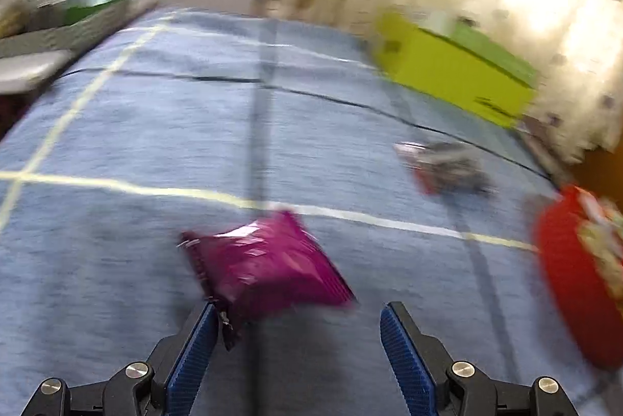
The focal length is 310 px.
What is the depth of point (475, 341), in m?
0.16
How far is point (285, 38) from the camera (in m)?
0.41
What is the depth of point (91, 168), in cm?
16.7
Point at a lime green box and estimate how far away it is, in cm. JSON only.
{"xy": [447, 60], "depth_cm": 37.2}
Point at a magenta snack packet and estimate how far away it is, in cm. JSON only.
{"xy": [268, 266], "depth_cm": 12.6}
